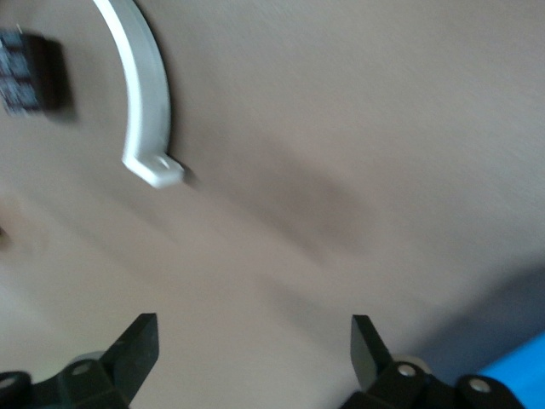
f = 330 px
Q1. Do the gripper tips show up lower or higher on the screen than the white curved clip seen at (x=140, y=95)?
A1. lower

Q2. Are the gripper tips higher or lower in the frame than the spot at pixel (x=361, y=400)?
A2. higher

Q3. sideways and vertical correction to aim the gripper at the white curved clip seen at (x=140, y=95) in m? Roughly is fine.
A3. 0.06 left, then 0.12 up

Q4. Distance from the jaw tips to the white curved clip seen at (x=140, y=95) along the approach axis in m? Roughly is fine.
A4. 0.02

